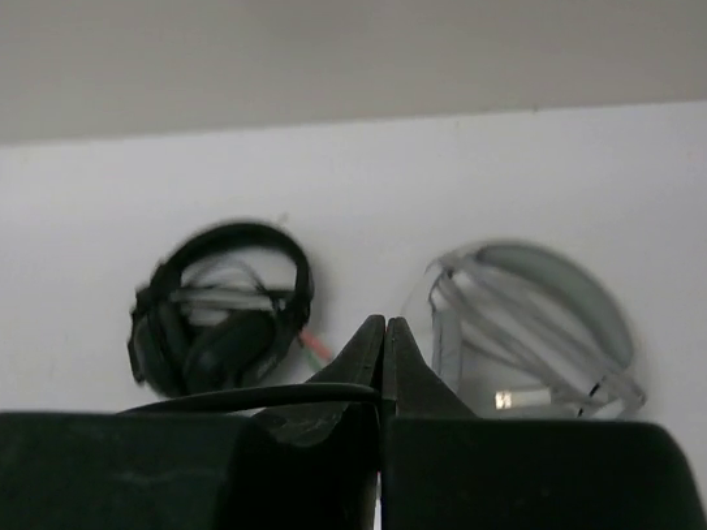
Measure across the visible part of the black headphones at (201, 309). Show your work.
Actual span ≈ 16.5 cm
Endpoints: (132, 320), (313, 293)
Apparent span = √((313 - 132)² + (320 - 293)²) = 183 px
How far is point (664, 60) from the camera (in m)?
0.543
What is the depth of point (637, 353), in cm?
43.7
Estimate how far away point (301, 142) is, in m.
0.618
